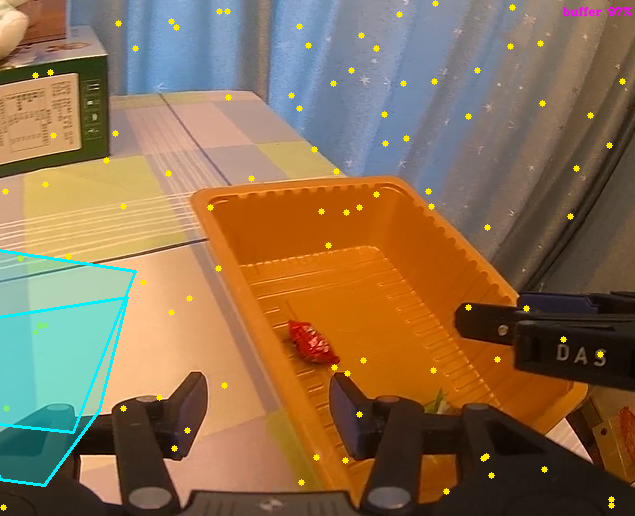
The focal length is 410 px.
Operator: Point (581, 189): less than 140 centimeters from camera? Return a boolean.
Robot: True
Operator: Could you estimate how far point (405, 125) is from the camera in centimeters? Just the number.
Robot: 91.1
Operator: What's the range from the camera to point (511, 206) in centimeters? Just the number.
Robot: 100.8
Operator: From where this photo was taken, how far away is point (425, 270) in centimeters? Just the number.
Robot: 36.9
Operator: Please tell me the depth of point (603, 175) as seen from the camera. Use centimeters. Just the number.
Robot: 97.0
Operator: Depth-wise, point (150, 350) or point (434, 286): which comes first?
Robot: point (150, 350)
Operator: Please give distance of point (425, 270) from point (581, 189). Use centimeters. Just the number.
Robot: 97.9
